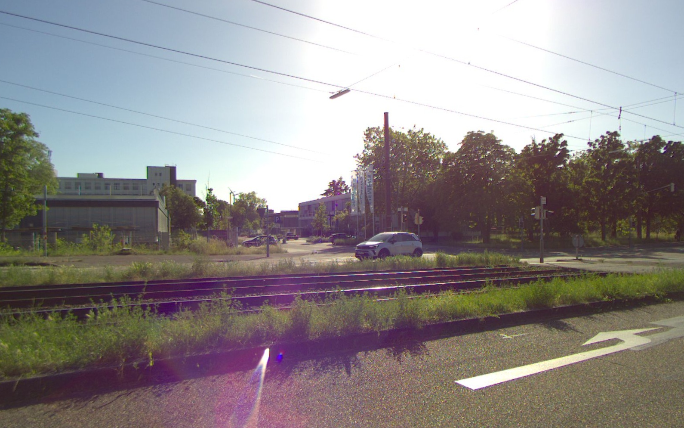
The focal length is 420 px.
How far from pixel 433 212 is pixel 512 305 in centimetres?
4377

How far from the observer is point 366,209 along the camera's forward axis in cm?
6390

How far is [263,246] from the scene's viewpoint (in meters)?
32.4

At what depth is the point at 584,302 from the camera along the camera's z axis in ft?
27.2

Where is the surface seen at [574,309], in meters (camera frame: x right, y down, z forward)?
(4.36, 1.73, 8.11)

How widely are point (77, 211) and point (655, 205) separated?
70746 millimetres

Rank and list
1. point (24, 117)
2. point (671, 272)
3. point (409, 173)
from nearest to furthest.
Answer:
point (671, 272), point (24, 117), point (409, 173)

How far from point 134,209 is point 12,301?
125ft

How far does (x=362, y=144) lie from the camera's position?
219ft

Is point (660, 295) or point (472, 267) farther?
point (472, 267)

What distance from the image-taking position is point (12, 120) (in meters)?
21.6

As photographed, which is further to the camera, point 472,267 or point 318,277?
point 472,267

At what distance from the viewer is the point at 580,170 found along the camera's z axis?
4844 cm

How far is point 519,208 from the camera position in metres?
47.1

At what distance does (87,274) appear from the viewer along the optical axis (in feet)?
35.9

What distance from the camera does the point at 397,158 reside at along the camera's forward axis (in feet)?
198

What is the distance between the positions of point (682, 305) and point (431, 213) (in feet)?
138

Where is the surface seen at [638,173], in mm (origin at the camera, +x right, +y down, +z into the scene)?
(41231, -5356, 60986)

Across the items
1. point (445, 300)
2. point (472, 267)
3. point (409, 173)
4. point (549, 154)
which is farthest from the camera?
point (409, 173)

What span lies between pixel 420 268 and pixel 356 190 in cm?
4288

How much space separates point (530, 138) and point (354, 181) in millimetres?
22544

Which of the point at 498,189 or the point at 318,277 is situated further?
the point at 498,189

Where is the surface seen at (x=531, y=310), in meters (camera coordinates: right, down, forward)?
(3.25, 1.60, 7.41)
